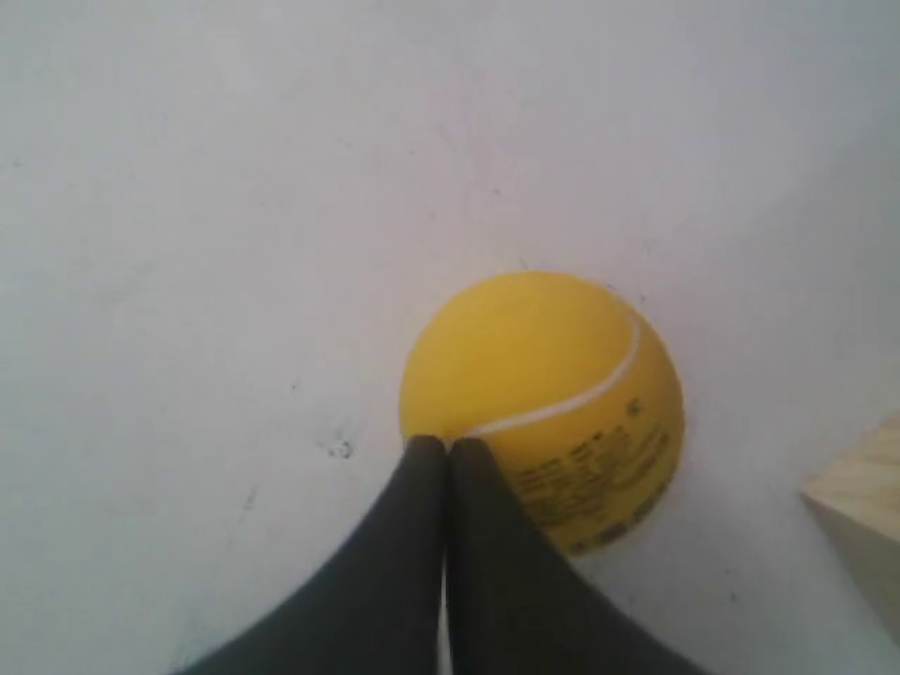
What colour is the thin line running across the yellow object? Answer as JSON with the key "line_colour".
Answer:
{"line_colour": "white"}
Sideways, where's the yellow tennis ball at (x=549, y=381) compared to the fingertips, in cm? Positive means right.
Answer:
2.0
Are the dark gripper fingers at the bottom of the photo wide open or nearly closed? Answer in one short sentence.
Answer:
The gripper fingers are nearly closed.
What distance separates the yellow tennis ball at (x=549, y=381) from the camera, in cm?
Answer:
13.2
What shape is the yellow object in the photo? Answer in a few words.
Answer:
Round, like a sphere
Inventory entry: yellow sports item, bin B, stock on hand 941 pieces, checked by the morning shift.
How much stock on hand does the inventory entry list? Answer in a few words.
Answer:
941 pieces
